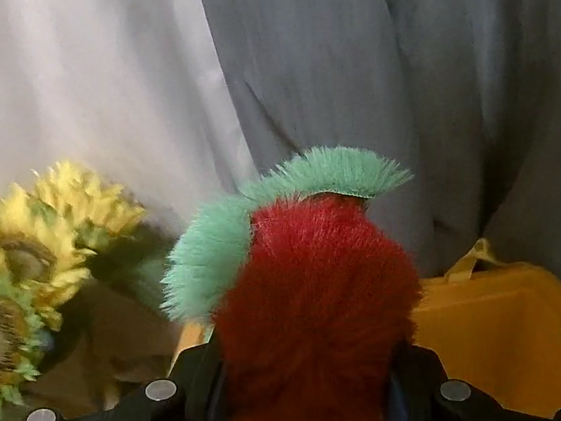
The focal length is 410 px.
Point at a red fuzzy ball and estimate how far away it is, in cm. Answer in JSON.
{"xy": [313, 317], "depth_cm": 8.8}
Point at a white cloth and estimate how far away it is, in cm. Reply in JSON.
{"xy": [19, 11], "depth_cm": 25.4}
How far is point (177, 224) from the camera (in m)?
0.324
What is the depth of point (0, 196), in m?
0.282
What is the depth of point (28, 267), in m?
0.209
